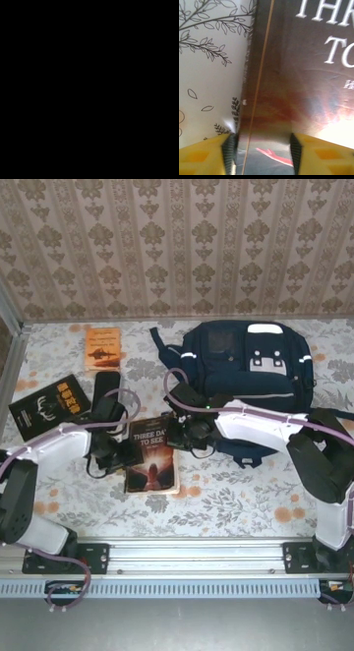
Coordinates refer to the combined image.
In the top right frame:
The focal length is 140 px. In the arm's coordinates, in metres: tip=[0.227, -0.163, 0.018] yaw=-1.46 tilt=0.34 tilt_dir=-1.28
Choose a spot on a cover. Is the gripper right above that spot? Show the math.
Cover: pixel (294, 91)
Going straight down, the gripper lands at: (262, 139)
Offset right in the picture ≈ 0.017 m
Offset up in the picture ≈ 0.034 m
Picture right, in the arm's axes = (cos(yaw), sin(yaw)) = (cos(-1.46), sin(-1.46)) = (0.111, -0.994)
Picture up, in the arm's axes = (-sin(yaw), cos(yaw)) = (0.994, 0.111)
Move = offset right × picture right + offset up × picture up = 0.017 × (0.111, -0.994) + 0.034 × (0.994, 0.111) = (0.036, -0.013) m
Goal = tip + move = (0.227, -0.163) + (0.036, -0.013) = (0.263, -0.176) m
Distance to move = √(0.036² + (-0.013)²) = 0.038 m
Lined up (within 0.02 m)? 0.038 ≥ 0.02, so no
